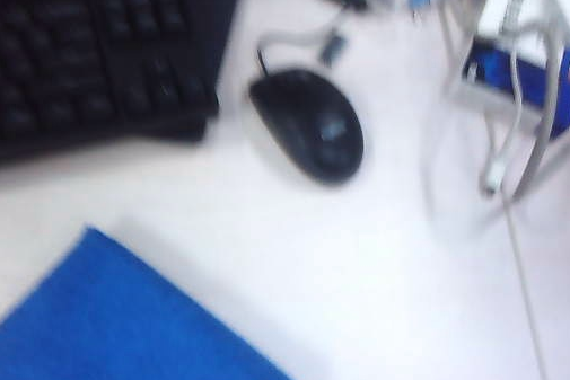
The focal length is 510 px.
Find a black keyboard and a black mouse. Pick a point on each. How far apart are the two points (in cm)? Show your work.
Black keyboard: at (37, 36), depth ~ 34.8 cm
Black mouse: at (309, 125), depth ~ 35.9 cm
Difference across the image ~ 19.4 cm
Depth difference = 35.9 - 34.8 = 1.1 cm
Straight-line distance = sqrt(difference across the image**2 + depth difference**2) = sqrt(19.4**2 + 1.1**2) = 19.4 cm
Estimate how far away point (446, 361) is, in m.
0.329
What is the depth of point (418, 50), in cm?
45.4
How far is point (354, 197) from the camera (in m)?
0.377
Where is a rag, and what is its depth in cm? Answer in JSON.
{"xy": [105, 364], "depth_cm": 28.7}
